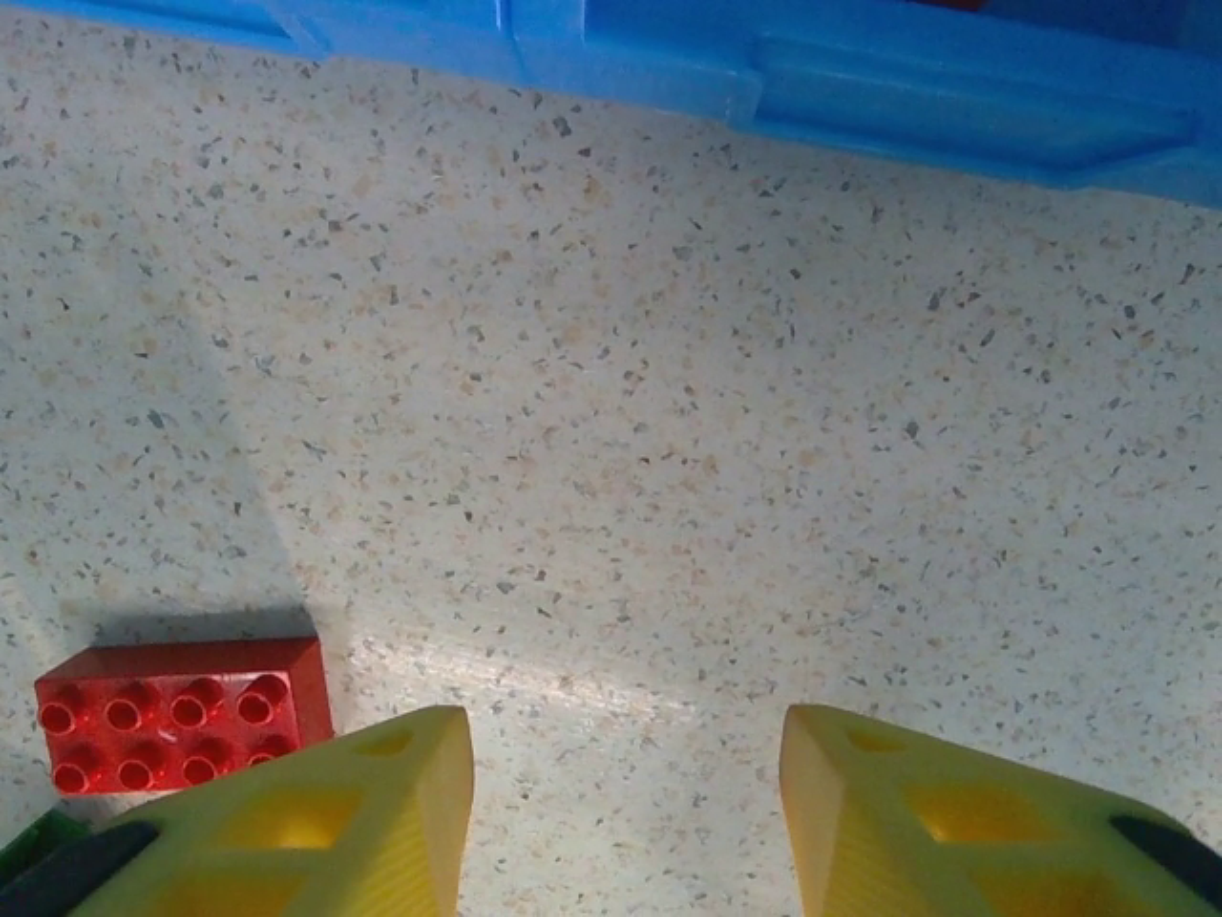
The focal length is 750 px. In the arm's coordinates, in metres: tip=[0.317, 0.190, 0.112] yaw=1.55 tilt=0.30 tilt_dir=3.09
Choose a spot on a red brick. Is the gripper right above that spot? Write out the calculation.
Red brick: pixel (182, 711)
Going straight down, the gripper lands at: (619, 541)
Error right in the image ≈ -0.106 m
Error up in the image ≈ -0.036 m
Image right, in the arm's axes = (cos(yaw), sin(yaw)) = (cos(1.55), sin(1.55)) = (0.021, 1.000)
Image up, in the arm's axes = (-sin(yaw), cos(yaw)) = (-1.000, 0.021)
Move = error right * image right + error up * image up = -0.106 * (0.021, 1.000) + (-0.036) * (-1.000, 0.021) = (0.034, -0.107) m
Goal = tip + move = (0.317, 0.190) + (0.034, -0.107) = (0.351, 0.083) m
Distance to move = sqrt(0.034^2 + (-0.107)^2) = 0.112 m
Lined up (within 0.02 m)? 0.112 >= 0.02, so no
